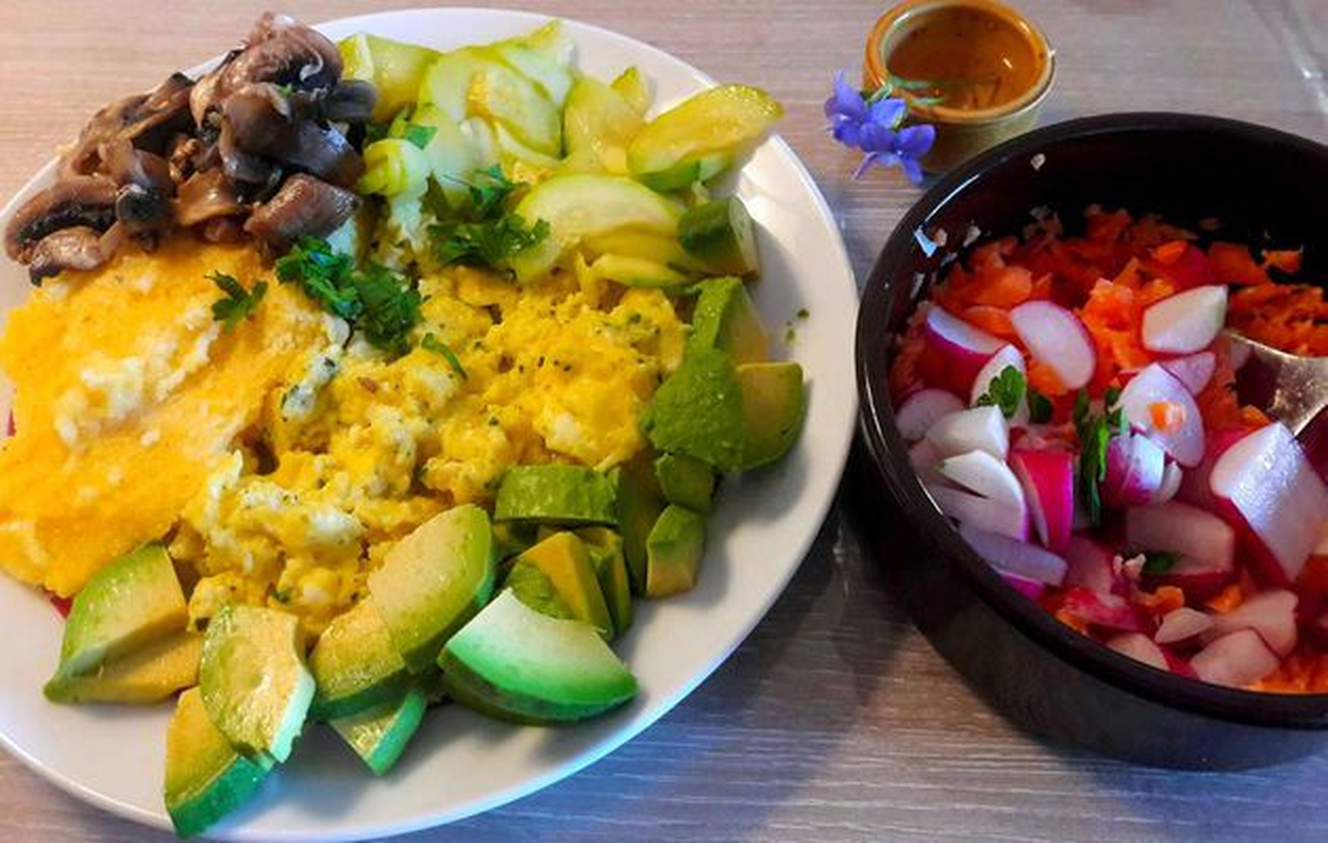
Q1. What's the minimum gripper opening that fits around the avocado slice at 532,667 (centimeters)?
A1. 3.0

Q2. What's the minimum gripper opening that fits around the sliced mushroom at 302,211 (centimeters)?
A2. 1.9

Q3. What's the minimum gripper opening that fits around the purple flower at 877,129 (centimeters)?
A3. 3.1

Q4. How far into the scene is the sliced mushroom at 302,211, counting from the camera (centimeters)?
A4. 53.6

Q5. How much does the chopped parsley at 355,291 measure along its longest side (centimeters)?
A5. 4.6

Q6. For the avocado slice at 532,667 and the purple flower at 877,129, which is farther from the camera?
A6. purple flower

